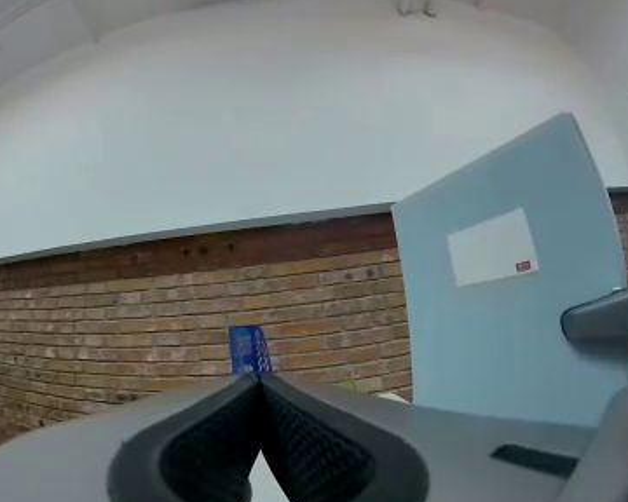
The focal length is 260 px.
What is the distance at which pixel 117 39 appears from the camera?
1.18 m

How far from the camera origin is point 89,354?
827 mm

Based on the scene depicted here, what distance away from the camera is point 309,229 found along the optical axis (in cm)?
106.1

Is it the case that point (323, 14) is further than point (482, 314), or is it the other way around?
point (323, 14)

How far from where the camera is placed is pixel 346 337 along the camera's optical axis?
964 mm

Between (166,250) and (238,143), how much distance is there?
1.763 ft

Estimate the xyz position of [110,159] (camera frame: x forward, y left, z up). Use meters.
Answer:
(0.926, 0.899, 0.422)

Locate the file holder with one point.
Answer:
[250,347]

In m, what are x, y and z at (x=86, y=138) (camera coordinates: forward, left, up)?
(0.948, 1.112, 0.577)

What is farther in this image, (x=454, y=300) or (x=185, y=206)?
(x=185, y=206)

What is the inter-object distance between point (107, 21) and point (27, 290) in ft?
6.13

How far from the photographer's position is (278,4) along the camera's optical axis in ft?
4.28

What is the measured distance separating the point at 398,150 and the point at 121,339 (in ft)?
4.51

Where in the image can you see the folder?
(508, 290)

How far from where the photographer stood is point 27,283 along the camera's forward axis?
85.9 centimetres

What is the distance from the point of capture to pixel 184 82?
1.07 meters

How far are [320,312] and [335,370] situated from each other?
219 millimetres

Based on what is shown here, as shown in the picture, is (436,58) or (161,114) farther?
(436,58)

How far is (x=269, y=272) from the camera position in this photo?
3.284ft
